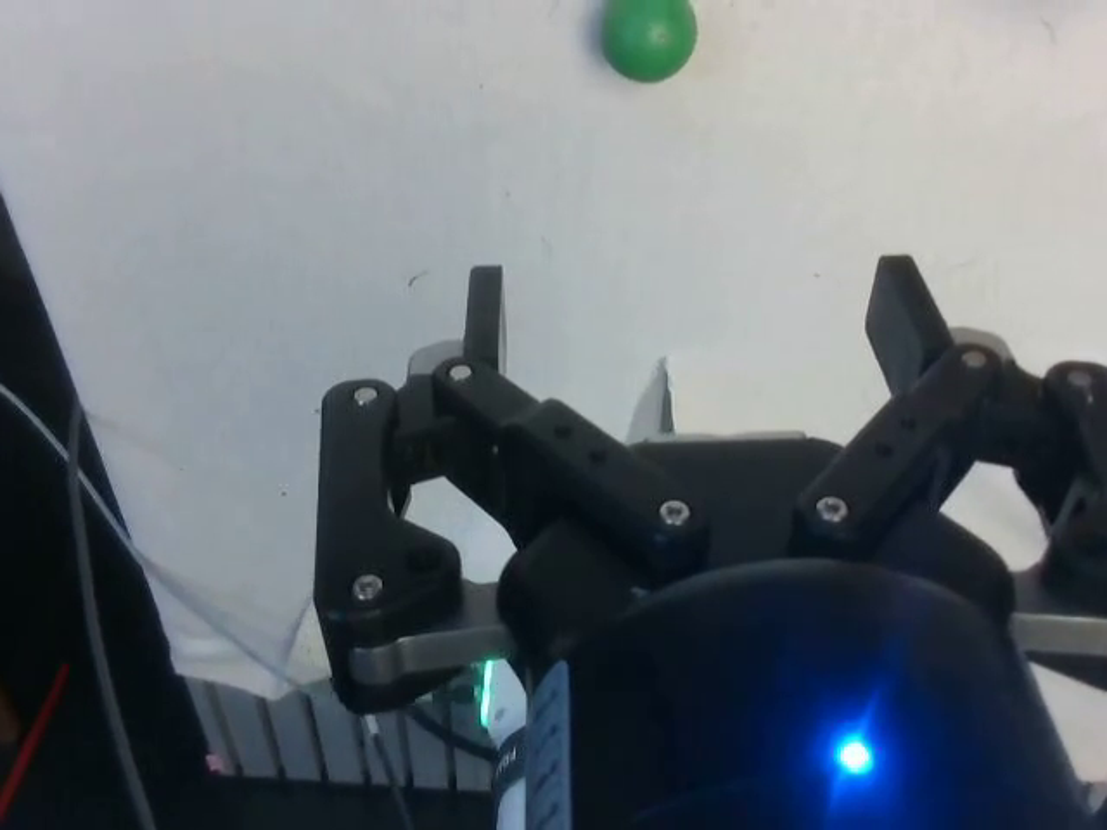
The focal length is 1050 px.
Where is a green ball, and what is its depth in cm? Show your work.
Location: (647, 33)
Edges: (602, 41), (694, 41)
Span in pixels = 694 - 602 = 92 px
Real span ≈ 4.1 cm
Depth = focal length * real span / span in pixels = 1050 * 4.1 / 92 = 46.8 cm
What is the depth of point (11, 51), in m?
0.53
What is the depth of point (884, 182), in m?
0.54
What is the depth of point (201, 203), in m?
0.58
